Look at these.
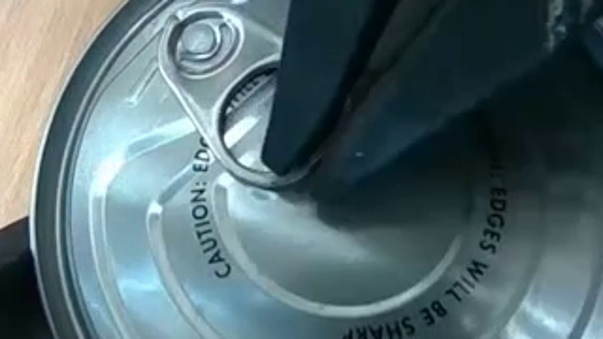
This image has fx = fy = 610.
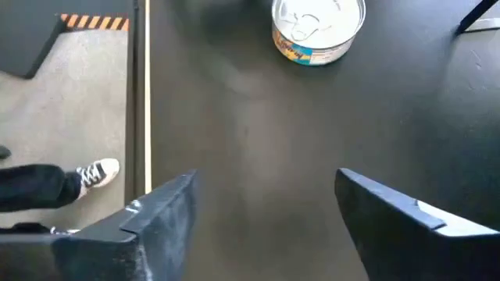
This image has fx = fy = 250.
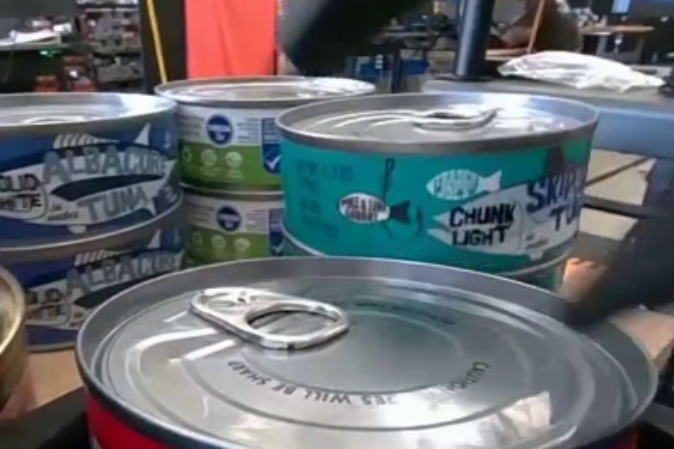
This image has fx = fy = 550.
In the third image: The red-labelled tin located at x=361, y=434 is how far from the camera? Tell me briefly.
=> About 6.6 centimetres from the camera.
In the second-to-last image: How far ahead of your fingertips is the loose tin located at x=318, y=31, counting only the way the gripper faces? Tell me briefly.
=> Something like 16.7 centimetres.
